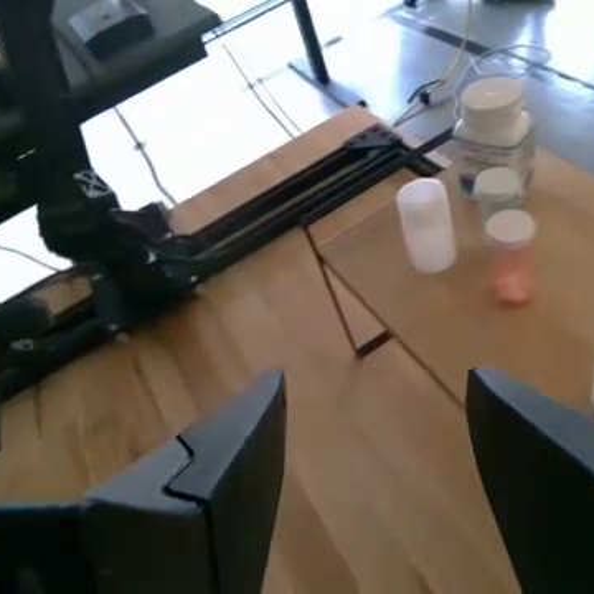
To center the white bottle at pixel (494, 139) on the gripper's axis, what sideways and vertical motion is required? Right 0.097 m, up 0.029 m
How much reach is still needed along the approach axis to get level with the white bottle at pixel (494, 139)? 0.283 m
